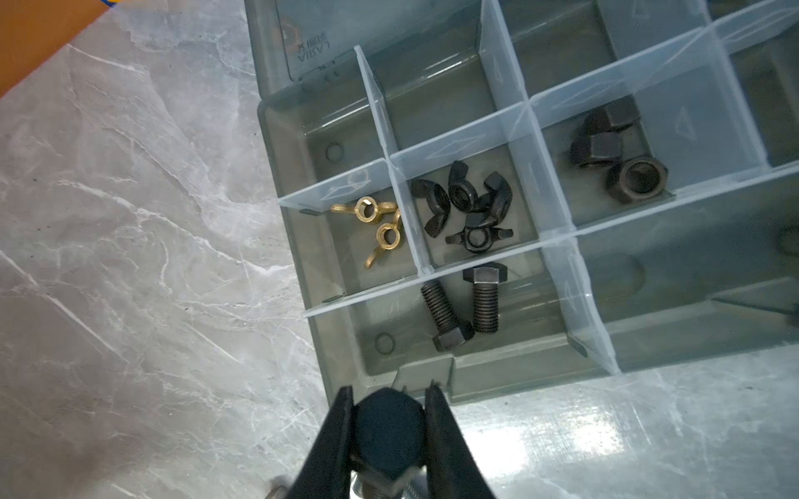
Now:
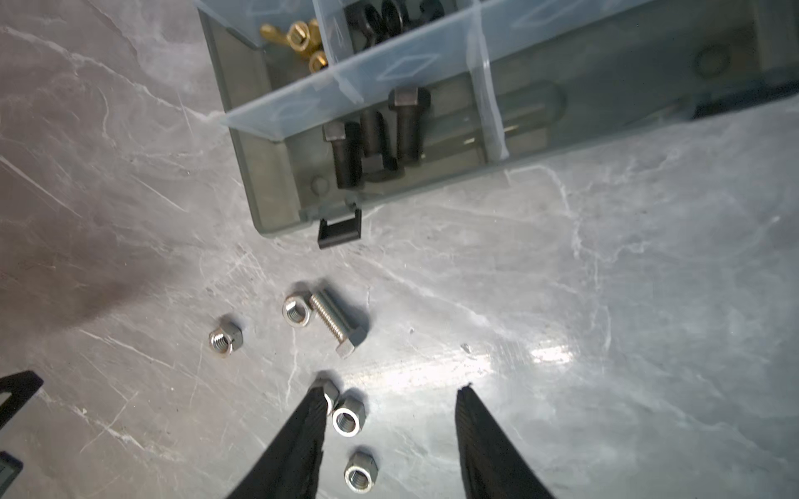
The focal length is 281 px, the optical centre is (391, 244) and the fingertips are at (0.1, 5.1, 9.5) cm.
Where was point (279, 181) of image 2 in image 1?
[342, 337]
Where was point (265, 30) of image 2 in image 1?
[336, 209]
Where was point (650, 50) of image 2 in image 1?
[725, 229]
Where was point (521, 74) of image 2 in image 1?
[592, 245]
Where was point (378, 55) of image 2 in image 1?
[468, 265]
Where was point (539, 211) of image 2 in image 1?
[629, 380]
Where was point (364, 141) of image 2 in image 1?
[439, 311]
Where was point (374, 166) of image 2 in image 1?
[452, 340]
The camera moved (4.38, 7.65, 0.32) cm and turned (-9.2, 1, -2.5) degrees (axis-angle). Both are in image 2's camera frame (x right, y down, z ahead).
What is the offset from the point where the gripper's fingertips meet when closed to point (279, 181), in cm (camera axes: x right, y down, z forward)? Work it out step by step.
Same point in image 1: (342, 337)
Lens distortion: small, but non-square pixels can throw off triangulation
Estimated depth ≈ 20.7 cm
Right of the camera ≈ -8.3 cm
Down from the camera ≈ -4.3 cm
From the fingertips = (right, down, depth) - fingertips = (-8.3, -4.3, 20.7) - (0.1, 5.1, 9.5) = (-8.4, -9.4, 11.2) cm
Between the fingers? no
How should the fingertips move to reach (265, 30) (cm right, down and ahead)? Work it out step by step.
Same point in image 1: (336, 209)
Lens distortion: small, but non-square pixels can throw off triangulation
Estimated depth ≈ 18.5 cm
Right of the camera ≈ -8.3 cm
Down from the camera ≈ -13.2 cm
From the fingertips = (right, down, depth) - fingertips = (-8.3, -13.2, 18.5) - (0.1, 5.1, 9.5) = (-8.4, -18.3, 9.0) cm
Between the fingers? no
